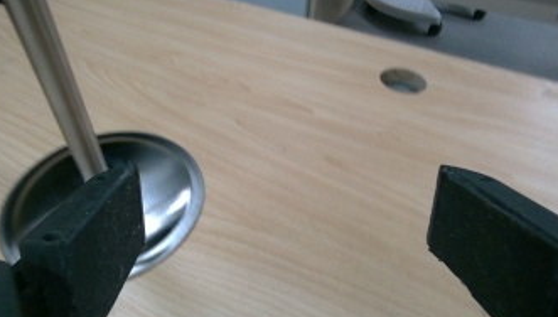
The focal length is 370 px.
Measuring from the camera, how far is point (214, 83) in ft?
1.252

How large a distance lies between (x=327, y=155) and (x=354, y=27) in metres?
1.632

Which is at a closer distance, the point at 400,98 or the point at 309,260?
the point at 309,260

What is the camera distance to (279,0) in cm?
149.4

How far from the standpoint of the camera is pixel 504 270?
7.6cm

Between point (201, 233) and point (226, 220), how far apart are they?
0.021 metres

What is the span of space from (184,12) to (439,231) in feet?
1.606

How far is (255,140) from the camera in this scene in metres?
0.322

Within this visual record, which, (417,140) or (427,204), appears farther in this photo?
(417,140)

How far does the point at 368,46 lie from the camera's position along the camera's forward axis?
456mm

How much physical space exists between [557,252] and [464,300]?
0.637 feet

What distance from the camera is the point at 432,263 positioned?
0.815 ft

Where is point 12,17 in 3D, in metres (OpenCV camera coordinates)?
(-0.127, -0.067, 0.165)

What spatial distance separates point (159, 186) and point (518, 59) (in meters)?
1.826

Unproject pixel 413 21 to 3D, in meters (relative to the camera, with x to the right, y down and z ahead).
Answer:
(0.618, -0.635, 1.735)

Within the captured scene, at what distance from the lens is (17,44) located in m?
0.419

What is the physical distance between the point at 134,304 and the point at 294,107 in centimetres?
22.5

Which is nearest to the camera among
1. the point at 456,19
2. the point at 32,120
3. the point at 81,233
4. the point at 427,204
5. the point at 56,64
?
the point at 81,233

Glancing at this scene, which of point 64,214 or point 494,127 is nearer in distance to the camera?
point 64,214

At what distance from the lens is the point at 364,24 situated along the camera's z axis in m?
1.822

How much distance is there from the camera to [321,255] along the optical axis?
0.809 feet

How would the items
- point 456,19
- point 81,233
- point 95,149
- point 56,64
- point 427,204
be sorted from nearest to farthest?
1. point 81,233
2. point 56,64
3. point 95,149
4. point 427,204
5. point 456,19

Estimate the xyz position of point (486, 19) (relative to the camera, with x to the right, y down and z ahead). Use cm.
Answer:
(104.9, -70.7, 193.3)
